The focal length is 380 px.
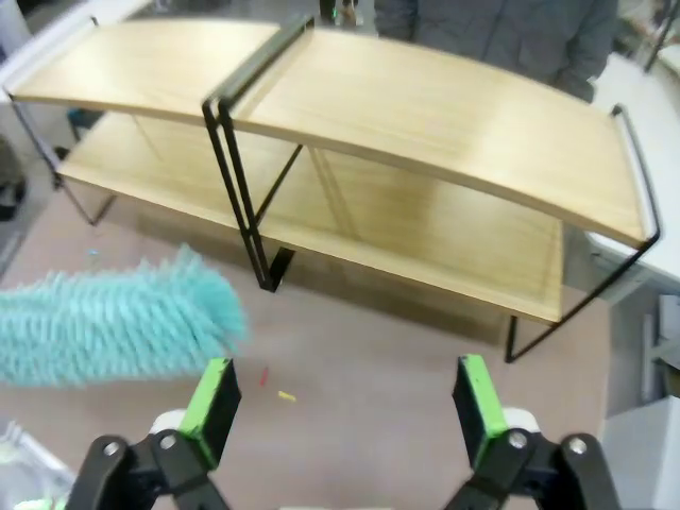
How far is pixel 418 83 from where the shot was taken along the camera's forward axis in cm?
34.8

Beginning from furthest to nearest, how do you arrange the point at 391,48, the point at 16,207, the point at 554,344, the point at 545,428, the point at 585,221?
1. the point at 16,207
2. the point at 554,344
3. the point at 545,428
4. the point at 391,48
5. the point at 585,221

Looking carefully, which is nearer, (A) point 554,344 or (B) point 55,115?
(A) point 554,344

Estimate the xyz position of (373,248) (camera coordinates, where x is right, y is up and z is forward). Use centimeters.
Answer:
(4.1, 1.8, 46.4)

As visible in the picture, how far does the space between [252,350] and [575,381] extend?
0.53 metres

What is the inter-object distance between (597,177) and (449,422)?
38.8cm

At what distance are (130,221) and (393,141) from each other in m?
0.59

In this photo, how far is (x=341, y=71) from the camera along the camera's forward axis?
352mm

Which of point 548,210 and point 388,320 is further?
point 388,320

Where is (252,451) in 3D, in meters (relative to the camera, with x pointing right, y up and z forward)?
(-0.123, -0.265, 0.487)

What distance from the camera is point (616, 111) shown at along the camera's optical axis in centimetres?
34.8

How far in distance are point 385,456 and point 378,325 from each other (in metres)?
0.20

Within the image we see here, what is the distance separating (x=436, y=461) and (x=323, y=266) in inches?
14.01

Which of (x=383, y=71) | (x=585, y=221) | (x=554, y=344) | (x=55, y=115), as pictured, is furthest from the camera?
(x=55, y=115)

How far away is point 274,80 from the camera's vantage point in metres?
0.34

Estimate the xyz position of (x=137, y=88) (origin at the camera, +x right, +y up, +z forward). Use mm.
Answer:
(-222, 192, 351)

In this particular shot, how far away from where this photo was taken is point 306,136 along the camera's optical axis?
12.11 inches

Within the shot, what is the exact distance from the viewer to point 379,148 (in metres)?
0.30

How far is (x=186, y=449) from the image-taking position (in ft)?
0.27

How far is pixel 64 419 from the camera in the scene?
48.2 cm

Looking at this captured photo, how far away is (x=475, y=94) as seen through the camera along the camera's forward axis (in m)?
0.35

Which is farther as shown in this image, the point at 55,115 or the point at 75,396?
the point at 55,115

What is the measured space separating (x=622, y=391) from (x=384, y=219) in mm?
1745
